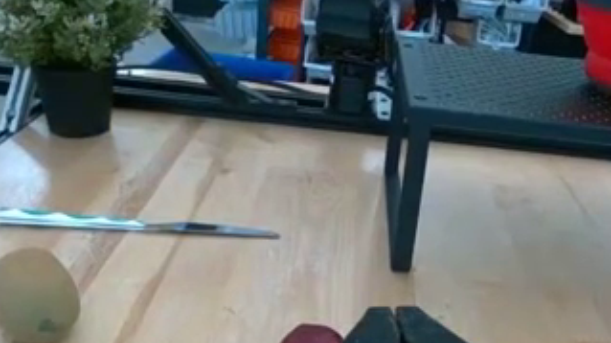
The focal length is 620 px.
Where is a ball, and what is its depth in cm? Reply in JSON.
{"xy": [31, 288], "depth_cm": 36.1}
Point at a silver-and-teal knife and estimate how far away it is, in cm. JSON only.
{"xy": [10, 215], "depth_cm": 50.0}
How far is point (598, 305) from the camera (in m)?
0.479
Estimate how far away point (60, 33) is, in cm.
56.5
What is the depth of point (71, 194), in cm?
55.3
